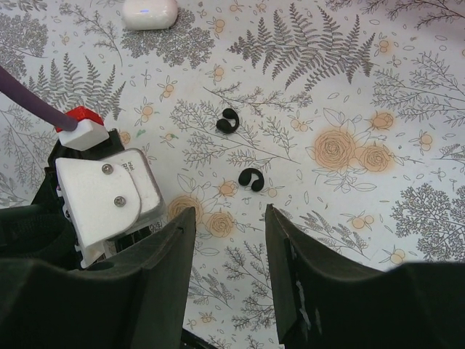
Quick one: is the white charging case at (150, 13) leftward of the tool tip? yes
What is the depth gap between the gripper fingertips and the white charging case at (150, 13), along the approach direction only? Looks like 0.270 m.
